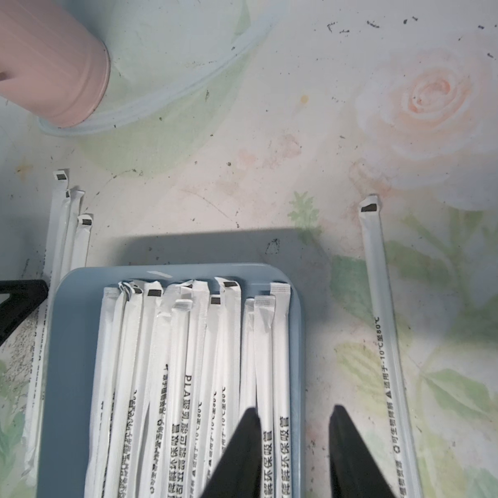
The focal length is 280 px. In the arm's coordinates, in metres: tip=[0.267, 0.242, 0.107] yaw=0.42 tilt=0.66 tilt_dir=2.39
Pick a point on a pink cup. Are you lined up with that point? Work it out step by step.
Pink cup: pixel (16, 47)
Where the gripper would land if it went straight down: (331, 359)
Gap right in the image ≈ -0.221 m
Gap up in the image ≈ 0.209 m
Image right, in the arm's axes = (cos(yaw), sin(yaw)) = (cos(0.42), sin(0.42)) = (0.913, 0.408)
Image up, in the arm's axes = (-sin(yaw), cos(yaw)) = (-0.408, 0.913)
Move = gap right * image right + gap up * image up = -0.221 * (0.913, 0.408) + 0.209 * (-0.408, 0.913) = (-0.287, 0.101) m
Target = tip + move = (0.267, 0.242) + (-0.287, 0.101) = (-0.020, 0.343) m
Length of the move = sqrt((-0.287)^2 + 0.101^2) = 0.304 m
Lined up (within 0.02 m)? 0.304 >= 0.02, so no
